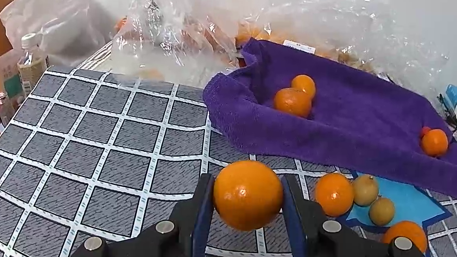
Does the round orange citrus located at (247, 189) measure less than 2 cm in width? no
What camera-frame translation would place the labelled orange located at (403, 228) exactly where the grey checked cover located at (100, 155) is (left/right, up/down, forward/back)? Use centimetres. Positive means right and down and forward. [-23.9, -5.4, +2.7]
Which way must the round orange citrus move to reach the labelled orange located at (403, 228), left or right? right
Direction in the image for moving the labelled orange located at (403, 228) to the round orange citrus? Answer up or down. up
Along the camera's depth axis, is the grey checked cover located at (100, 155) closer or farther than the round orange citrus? farther
